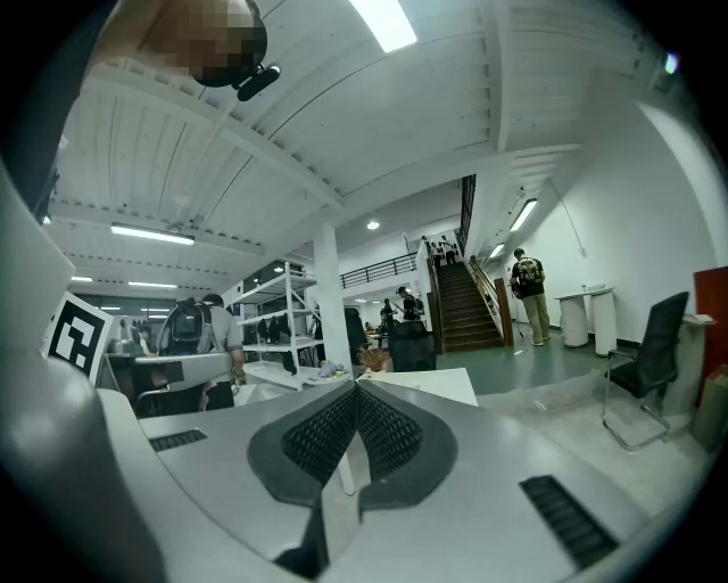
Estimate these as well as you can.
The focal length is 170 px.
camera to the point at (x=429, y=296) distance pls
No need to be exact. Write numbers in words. Three hundred twenty-six centimetres
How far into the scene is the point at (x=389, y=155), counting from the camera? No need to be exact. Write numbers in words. One hundred fifty-one centimetres
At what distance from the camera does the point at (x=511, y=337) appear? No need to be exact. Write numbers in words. Two hundred forty-six centimetres
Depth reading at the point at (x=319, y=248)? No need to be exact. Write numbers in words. Two hundred twenty-one centimetres
